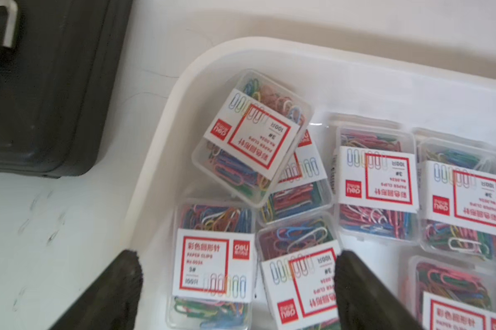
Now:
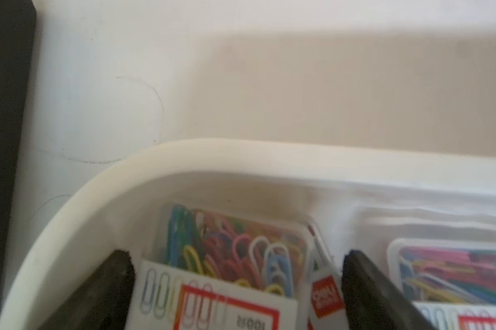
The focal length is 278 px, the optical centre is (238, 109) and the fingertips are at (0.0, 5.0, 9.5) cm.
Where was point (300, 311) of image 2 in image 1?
[299, 130]
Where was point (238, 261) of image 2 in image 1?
[275, 103]
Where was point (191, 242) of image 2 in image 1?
[258, 91]
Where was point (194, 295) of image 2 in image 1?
[255, 109]
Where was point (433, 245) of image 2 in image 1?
[360, 132]
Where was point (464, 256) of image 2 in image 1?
[374, 137]
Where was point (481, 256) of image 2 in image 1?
[382, 138]
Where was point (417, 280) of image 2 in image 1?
[348, 143]
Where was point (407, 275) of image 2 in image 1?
[343, 142]
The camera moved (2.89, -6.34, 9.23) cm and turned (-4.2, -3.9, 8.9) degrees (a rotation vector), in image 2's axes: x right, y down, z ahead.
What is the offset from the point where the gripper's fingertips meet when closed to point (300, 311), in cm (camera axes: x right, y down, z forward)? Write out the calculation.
Same point in image 1: (299, 130)
Lens distortion: small
Corrected for the turn = (299, 130) rotated by (4.2, 3.9, -8.9) degrees = (320, 99)
Shift in y = 99 - 311 = -212 px
Pixels from centre = 99 - 109 = -10 px
Depth = (focal length * move down - pixels from centre * move ahead) / shift = (278 * (-6.34) - (-10) * 9.23) / (-212) = (-1762.52 - (-92.3)) / (-212) = -1670.22 / (-212) = 7.9 cm
Right of the camera: about 1.8 cm
Down from the camera: about 5.4 cm
From the fingertips = (right, down, depth) - fingertips = (1.8, 5.4, 7.9) - (0.0, 5.0, 9.5) = (1.8, 0.4, -1.6) cm
If I closed now, would that point be between the fingertips? yes
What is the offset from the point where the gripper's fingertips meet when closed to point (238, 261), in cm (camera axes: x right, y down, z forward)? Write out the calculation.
Same point in image 1: (275, 103)
Lens distortion: small
Corrected for the turn = (275, 103) rotated by (4.2, 3.9, -8.9) degrees = (292, 75)
Shift in y = 75 - 261 = -186 px
Pixels from centre = 75 - 109 = -34 px
Depth = (focal length * move down - pixels from centre * move ahead) / shift = (278 * (-6.34) - (-34) * 9.23) / (-186) = (-1762.52 - (-313.82)) / (-186) = -1448.7 / (-186) = 7.8 cm
Right of the camera: about 0.0 cm
Down from the camera: about 4.0 cm
From the fingertips = (right, down, depth) - fingertips = (0.0, 4.0, 7.8) - (0.0, 5.0, 9.5) = (0.0, -1.0, -1.7) cm
If I closed now, would that point be between the fingertips? maybe
